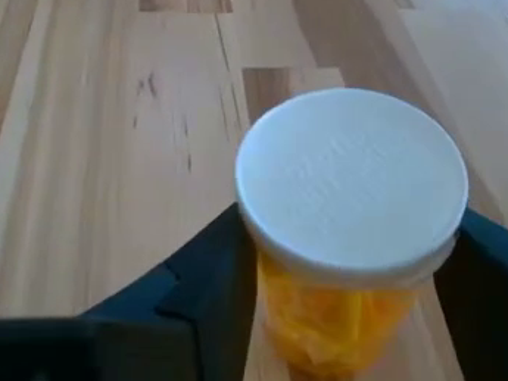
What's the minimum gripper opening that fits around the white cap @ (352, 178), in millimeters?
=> 42mm
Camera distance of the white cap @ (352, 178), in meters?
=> 0.088m
